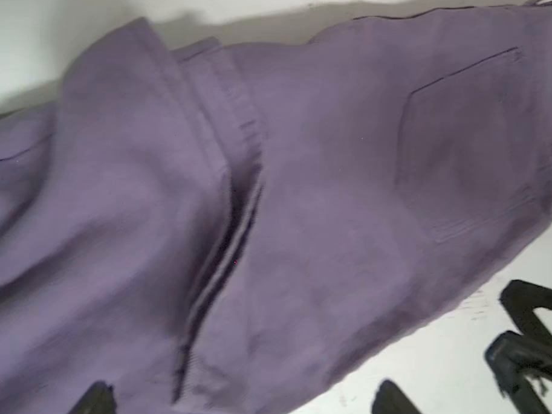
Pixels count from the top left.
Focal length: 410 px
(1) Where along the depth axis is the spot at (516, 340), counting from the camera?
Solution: Relative to the camera, the spot at (516, 340) sits at a depth of 18.2 cm.
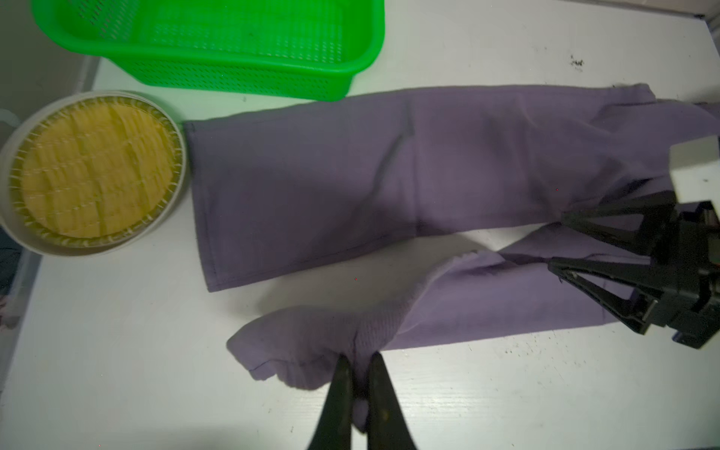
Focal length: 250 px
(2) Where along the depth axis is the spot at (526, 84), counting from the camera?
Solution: Relative to the camera, the spot at (526, 84) sits at a depth of 43.4 cm.
